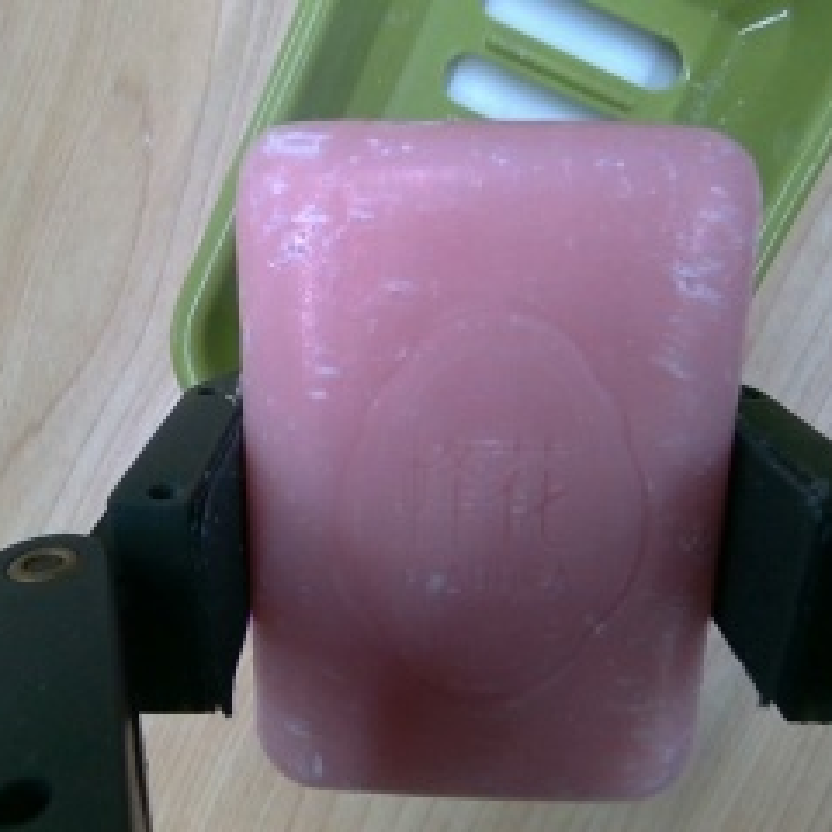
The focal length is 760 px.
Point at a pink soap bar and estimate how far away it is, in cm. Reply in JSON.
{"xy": [497, 268], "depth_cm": 6.9}
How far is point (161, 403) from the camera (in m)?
0.18
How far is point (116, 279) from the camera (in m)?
0.17
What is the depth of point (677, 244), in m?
0.07
